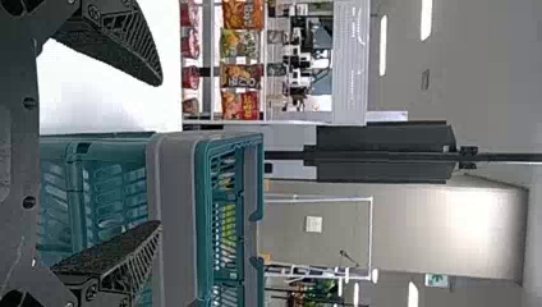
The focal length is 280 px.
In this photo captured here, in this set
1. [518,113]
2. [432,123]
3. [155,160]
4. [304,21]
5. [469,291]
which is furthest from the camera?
[304,21]

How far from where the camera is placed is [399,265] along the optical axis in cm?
216.7

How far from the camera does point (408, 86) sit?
13.641 ft

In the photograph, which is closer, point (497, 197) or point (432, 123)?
point (432, 123)

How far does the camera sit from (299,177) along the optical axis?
7.487ft

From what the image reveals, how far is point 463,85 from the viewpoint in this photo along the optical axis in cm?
293.7

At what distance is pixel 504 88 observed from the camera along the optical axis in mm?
2411

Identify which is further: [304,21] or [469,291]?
[304,21]

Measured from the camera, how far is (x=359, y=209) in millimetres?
2187

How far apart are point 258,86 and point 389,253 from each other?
1.666 m

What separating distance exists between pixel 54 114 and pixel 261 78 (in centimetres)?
120.0

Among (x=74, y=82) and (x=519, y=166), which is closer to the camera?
(x=74, y=82)

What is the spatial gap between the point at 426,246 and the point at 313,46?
528.8cm

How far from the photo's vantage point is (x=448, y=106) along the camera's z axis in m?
3.184

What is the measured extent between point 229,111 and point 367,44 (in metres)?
0.853

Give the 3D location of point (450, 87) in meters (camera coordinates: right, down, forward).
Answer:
(2.069, -0.747, 3.164)

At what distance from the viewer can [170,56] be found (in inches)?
26.86

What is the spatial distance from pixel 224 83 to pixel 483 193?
202.8 centimetres

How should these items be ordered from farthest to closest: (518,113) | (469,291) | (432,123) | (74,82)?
(469,291) → (518,113) → (432,123) → (74,82)

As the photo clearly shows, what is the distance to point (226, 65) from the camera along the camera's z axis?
1523 millimetres

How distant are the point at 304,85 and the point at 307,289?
4.366 metres

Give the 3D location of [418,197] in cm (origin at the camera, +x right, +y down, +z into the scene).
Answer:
(112.2, 34.4, 209.5)

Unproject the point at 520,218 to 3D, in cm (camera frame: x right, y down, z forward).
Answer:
(182.7, 48.1, 200.6)
